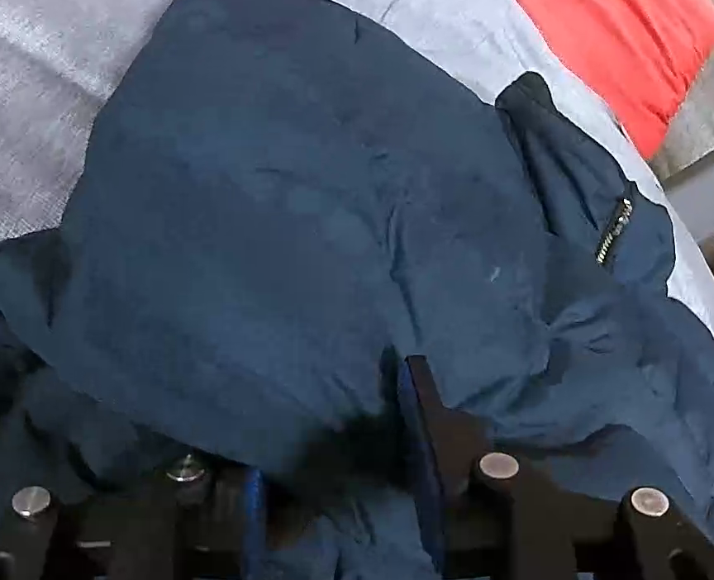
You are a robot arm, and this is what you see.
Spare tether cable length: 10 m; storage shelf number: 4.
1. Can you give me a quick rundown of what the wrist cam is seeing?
A rumpled dark blue garment with a short metal zip is spread over a light grey fabric surface. The black gripper jaws, with blue inner faces, are at the bottom of the frame right over the cloth. There's a bit of red fabric in the top right corner.
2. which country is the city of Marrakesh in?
Morocco
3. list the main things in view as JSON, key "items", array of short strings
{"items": ["dark blue garment", "metal zip", "light grey fabric surface", "red fabric", "black gripper jaws"]}
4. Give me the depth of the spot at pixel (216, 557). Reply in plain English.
I'd say 0.068 m.
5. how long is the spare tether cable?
10 m
